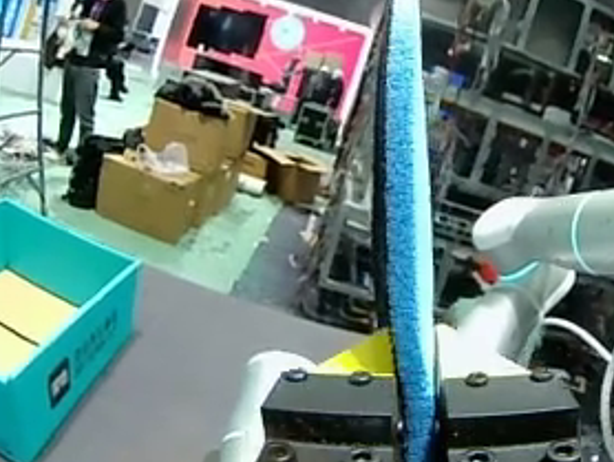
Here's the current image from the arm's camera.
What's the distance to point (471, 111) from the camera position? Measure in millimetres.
2154 mm
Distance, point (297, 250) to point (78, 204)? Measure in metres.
1.59 m
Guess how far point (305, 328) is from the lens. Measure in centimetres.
100 cm
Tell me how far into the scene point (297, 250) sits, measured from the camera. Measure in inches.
134 in
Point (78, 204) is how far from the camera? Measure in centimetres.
287 cm
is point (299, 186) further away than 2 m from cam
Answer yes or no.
yes
